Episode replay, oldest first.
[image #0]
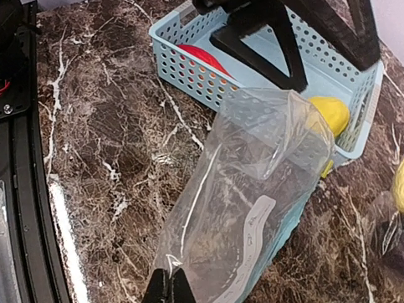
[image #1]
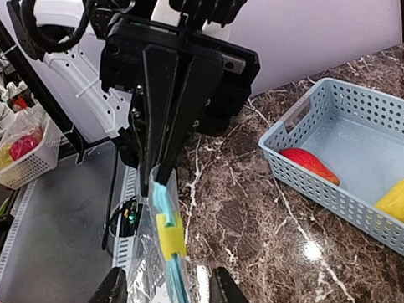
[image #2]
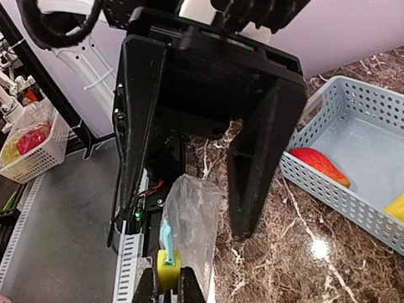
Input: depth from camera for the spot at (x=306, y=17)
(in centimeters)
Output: approx. 58.4cm
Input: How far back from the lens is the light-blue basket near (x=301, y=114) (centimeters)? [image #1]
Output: approx. 50.9cm
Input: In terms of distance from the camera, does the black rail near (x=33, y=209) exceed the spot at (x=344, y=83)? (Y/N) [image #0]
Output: N
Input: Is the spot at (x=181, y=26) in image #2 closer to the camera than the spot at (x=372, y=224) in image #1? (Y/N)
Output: Y
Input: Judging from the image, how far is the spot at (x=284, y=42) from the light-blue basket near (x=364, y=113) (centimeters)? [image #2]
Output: approx. 25.7cm
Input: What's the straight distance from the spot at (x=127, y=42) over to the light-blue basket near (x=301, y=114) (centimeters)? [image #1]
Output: approx. 42.2cm
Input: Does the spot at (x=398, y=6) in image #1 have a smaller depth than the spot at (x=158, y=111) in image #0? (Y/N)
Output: N
